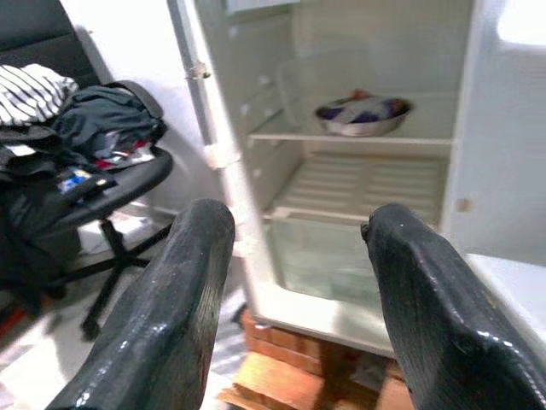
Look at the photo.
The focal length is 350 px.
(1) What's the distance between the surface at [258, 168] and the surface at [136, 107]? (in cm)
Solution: 58.9 cm
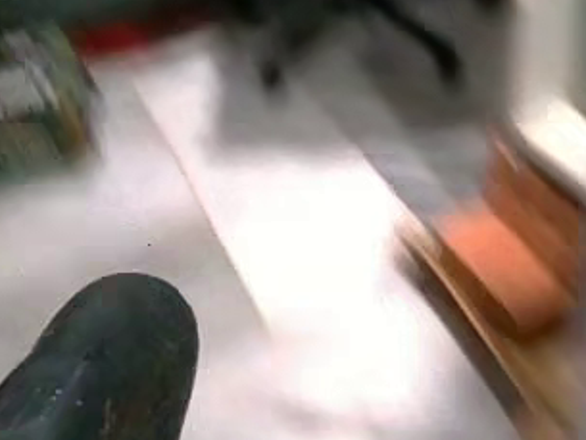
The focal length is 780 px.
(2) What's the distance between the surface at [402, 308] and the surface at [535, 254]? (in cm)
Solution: 19.6 cm
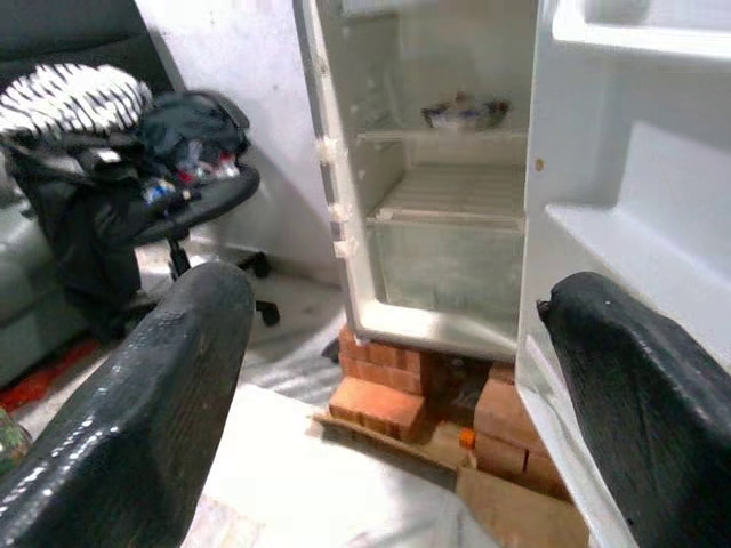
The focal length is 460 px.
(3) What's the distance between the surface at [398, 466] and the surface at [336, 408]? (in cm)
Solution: 18.7 cm
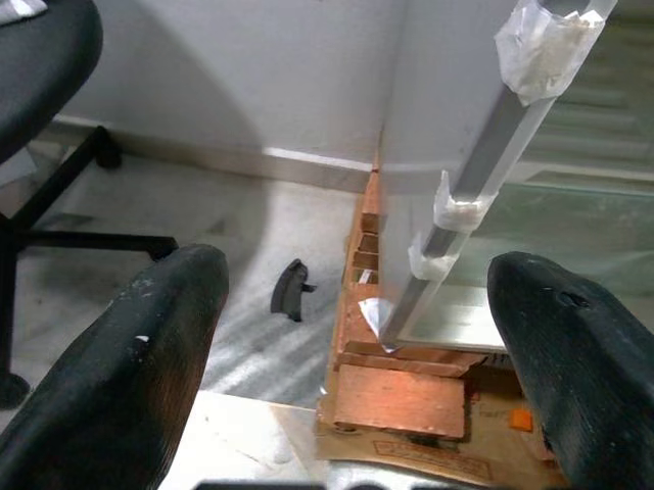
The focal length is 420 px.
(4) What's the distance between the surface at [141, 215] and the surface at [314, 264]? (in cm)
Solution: 38.8 cm
